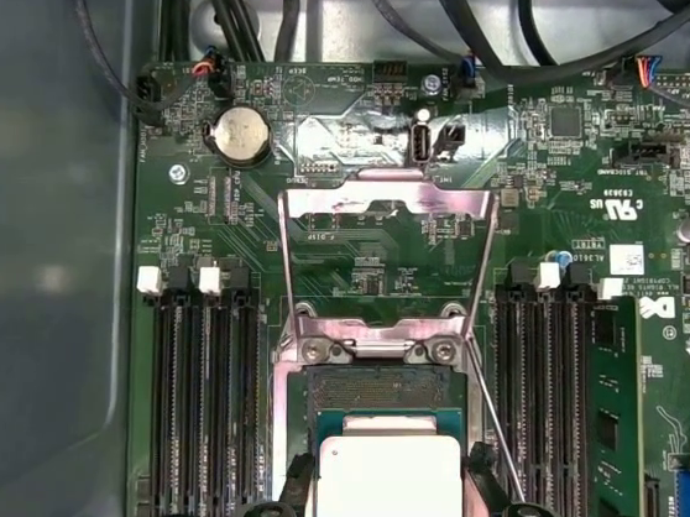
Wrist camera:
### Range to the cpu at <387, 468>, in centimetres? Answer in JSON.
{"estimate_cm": 14.2}

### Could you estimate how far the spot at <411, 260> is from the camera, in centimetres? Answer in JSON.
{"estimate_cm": 18.3}

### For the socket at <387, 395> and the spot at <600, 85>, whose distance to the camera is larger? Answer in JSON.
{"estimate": "spot at <600, 85>"}

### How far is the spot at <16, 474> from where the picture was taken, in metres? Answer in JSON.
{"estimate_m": 0.124}

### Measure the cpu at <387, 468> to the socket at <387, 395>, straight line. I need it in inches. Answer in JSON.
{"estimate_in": 0.8}

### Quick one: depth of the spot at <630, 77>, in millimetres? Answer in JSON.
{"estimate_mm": 176}

